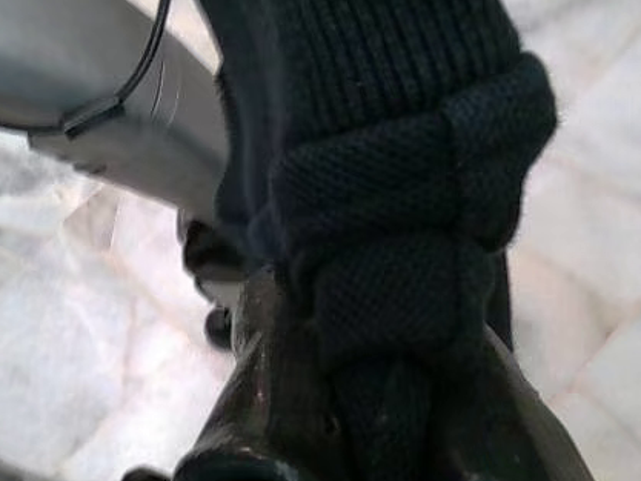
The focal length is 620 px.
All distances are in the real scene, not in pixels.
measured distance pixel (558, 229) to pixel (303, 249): 88.1 cm
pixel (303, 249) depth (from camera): 6.6 cm
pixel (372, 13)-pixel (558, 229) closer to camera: pixel (372, 13)
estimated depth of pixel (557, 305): 83.4 cm
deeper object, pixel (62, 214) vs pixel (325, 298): pixel (62, 214)
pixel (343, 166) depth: 6.2 cm
